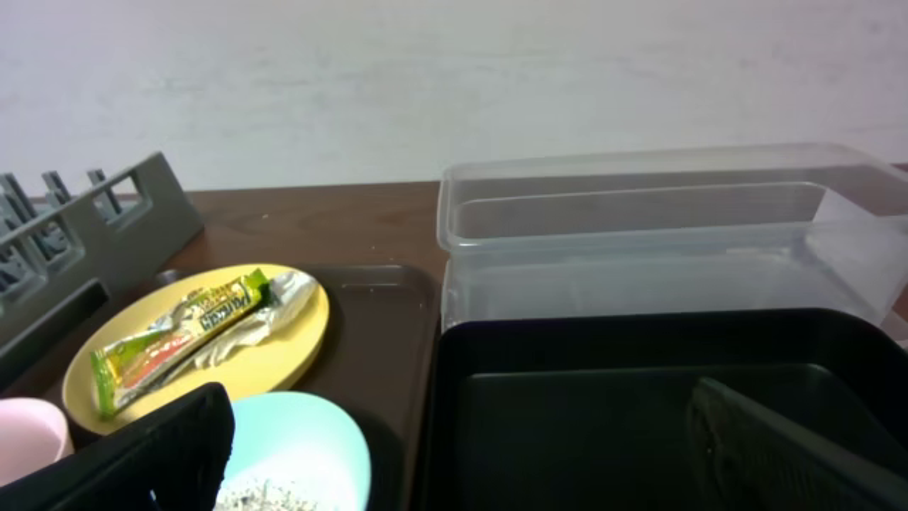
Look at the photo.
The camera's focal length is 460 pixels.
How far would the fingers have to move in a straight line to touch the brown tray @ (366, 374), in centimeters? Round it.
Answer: Roughly 25 centimeters
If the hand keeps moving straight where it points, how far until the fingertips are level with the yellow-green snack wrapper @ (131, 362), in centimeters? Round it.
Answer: Roughly 19 centimeters
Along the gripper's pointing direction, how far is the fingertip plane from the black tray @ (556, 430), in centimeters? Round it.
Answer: Roughly 14 centimeters
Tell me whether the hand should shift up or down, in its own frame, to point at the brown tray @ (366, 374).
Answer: Down
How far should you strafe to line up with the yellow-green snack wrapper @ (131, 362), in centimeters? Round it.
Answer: Left by 23 centimeters
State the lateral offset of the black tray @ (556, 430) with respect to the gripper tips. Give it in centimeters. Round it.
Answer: Right by 6 centimeters
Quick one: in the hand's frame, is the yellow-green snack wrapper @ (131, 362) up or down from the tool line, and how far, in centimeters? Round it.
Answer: Down by 14 centimeters
